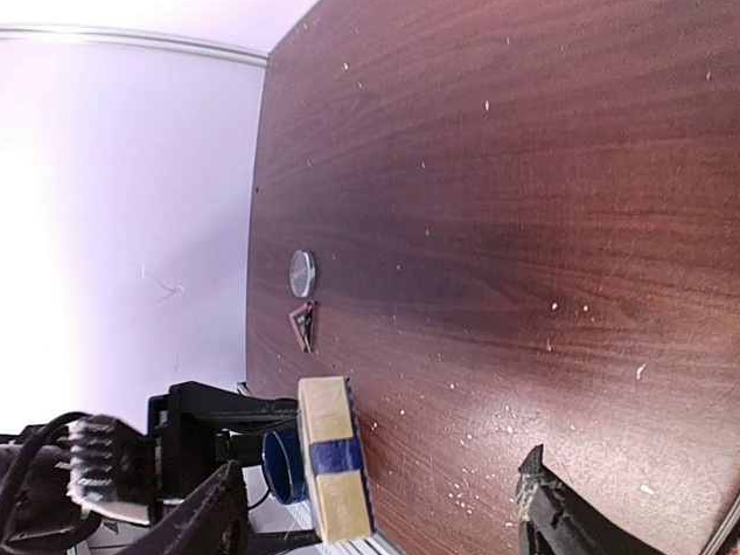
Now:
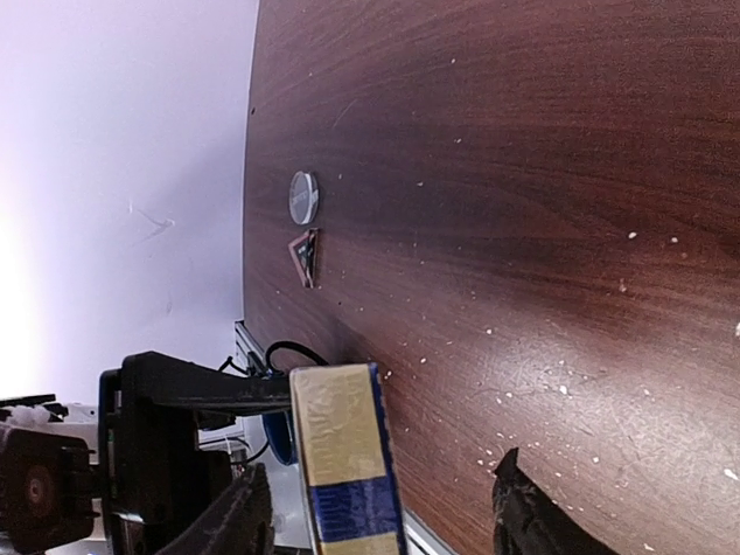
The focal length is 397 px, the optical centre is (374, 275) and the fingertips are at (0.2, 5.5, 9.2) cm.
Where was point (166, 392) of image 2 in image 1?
[204, 408]
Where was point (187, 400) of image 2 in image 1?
[219, 414]
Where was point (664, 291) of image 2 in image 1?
[580, 348]
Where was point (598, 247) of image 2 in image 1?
[530, 316]
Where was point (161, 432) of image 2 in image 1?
[195, 442]
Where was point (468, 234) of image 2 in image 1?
[435, 308]
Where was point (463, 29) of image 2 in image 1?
[431, 138]
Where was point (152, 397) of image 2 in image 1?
[193, 413]
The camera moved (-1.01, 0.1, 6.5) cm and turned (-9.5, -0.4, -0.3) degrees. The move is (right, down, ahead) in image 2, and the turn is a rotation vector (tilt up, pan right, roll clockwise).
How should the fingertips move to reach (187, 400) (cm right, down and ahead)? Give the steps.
In image 1: (219, 414)
Lens distortion: too large to triangulate
Estimated depth ≈ 13.3 cm
Right of the camera ≈ -7.1 cm
Down from the camera ≈ 4.7 cm
Offset = (right, down, depth) - fingertips = (-7.1, 4.7, 13.3) - (0.2, 5.5, 9.2) = (-7.3, -0.8, 4.1) cm
Between the fingers? no
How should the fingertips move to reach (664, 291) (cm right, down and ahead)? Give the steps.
In image 1: (580, 348)
Lens distortion: too large to triangulate
Estimated depth ≈ 14.5 cm
Right of the camera ≈ 13.0 cm
Down from the camera ≈ 0.7 cm
Offset = (right, down, depth) - fingertips = (13.0, 0.7, 14.5) - (0.2, 5.5, 9.2) = (12.8, -4.8, 5.3) cm
Between the fingers? no
